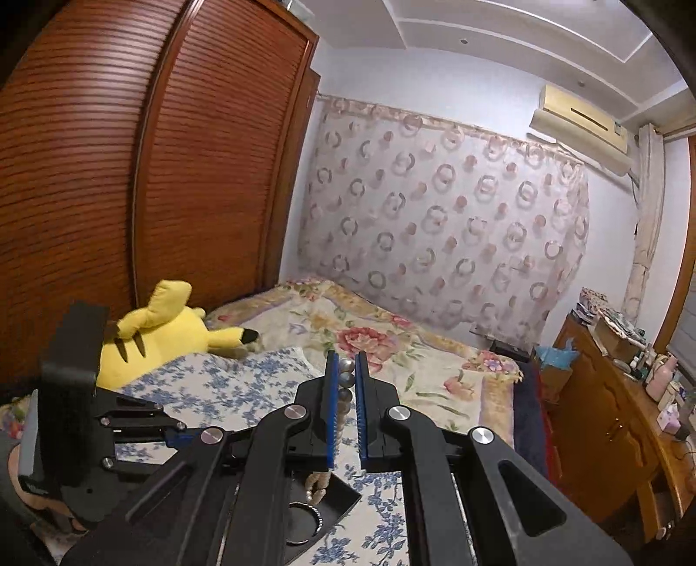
(1) How far from the point at column 555, row 183 is the tray near column 341, row 493? Use cm. A rough figure will do.
Solution: 217 cm
(2) Would you say the tray near column 341, row 493 sits under 38 cm away from the camera? Write 1 for yes and 0 for no.
Solution: 1
(3) Say which is nearer to the lens: the pearls near column 346, row 379 or the point at column 304, row 405.
Solution: the point at column 304, row 405
